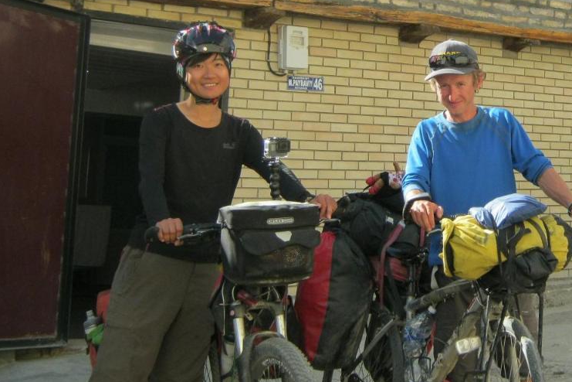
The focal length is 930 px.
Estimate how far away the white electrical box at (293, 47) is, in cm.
698.0
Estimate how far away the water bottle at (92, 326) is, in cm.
372.7
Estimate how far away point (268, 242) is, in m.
3.29
